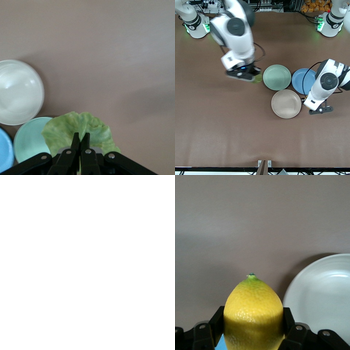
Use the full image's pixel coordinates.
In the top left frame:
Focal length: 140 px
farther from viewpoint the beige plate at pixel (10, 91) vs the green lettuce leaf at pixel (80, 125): the beige plate
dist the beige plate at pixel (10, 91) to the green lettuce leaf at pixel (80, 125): 14.3 inches
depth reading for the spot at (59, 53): 16.7 inches
